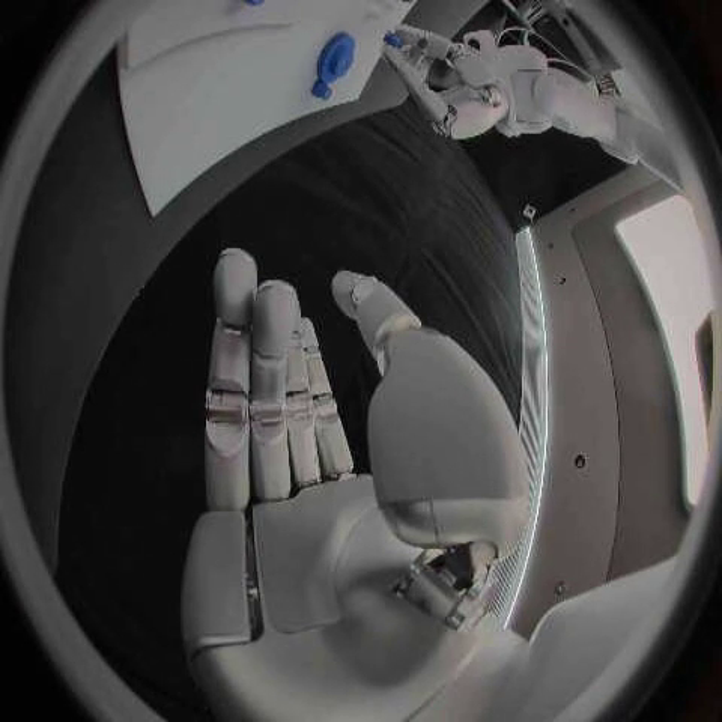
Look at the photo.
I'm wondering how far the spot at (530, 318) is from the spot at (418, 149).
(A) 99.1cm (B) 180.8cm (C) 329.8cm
B

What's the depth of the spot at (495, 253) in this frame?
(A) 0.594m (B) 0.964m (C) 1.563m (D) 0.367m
C

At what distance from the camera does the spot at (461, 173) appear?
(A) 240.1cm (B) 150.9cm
B

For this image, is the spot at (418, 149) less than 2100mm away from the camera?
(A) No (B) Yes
B

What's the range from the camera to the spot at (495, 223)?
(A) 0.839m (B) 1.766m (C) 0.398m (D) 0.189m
B

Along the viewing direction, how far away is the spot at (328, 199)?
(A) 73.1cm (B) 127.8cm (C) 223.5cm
A

